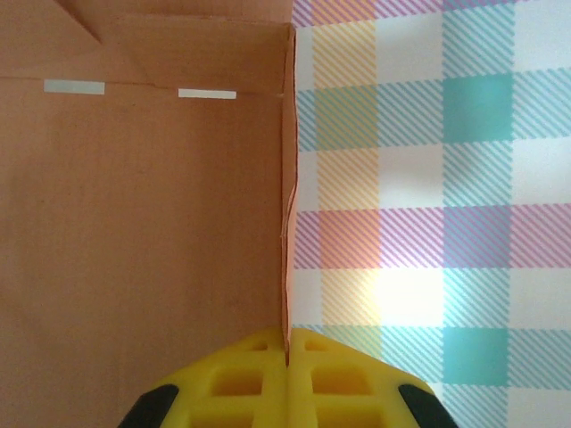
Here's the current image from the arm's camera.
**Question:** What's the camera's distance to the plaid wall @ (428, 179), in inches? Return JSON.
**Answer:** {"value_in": 19.4}

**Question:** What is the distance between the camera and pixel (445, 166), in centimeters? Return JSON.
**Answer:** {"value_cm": 48.6}

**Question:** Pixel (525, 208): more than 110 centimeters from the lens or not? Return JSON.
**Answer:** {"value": false}

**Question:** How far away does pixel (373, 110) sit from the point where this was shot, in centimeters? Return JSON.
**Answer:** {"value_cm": 49.3}

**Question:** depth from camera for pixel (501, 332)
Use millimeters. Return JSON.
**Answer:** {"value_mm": 499}

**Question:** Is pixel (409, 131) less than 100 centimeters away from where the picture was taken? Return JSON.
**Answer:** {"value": true}

